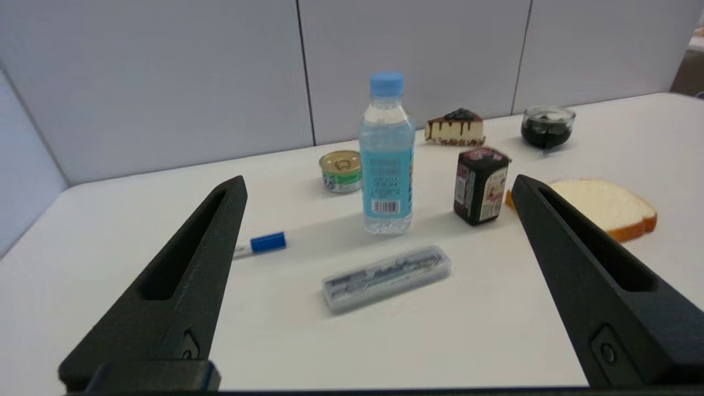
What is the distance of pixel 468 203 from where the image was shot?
40.5cm

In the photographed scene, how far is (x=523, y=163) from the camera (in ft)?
1.78

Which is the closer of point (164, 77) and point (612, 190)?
point (612, 190)

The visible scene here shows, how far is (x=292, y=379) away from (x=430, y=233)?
21.9 centimetres

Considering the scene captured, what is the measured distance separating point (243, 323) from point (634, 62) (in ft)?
2.95

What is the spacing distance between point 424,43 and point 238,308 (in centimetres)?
50.5

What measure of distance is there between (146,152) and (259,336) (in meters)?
0.41

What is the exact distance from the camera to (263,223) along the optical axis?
445 mm

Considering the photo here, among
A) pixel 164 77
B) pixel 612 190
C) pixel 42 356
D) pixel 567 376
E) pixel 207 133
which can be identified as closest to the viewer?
pixel 567 376

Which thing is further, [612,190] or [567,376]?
[612,190]

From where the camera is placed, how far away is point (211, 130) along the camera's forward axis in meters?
0.57

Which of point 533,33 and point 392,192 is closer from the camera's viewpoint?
point 392,192

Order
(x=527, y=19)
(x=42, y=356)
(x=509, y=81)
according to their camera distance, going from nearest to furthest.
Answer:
(x=42, y=356)
(x=527, y=19)
(x=509, y=81)

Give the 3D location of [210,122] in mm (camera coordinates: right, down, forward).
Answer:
(-236, -129, 568)

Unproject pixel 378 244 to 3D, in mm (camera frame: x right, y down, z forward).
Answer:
(23, 47, 397)

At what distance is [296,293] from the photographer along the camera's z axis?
1.121ft

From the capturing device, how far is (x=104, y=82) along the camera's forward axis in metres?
0.50

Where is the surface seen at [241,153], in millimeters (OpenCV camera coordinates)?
(-199, -85, 610)

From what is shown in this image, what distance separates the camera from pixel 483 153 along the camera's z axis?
397mm

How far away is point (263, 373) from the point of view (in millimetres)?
273

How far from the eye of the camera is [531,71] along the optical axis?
2.239 feet

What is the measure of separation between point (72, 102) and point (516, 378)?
0.64 meters

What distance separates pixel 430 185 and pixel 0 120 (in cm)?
56.0
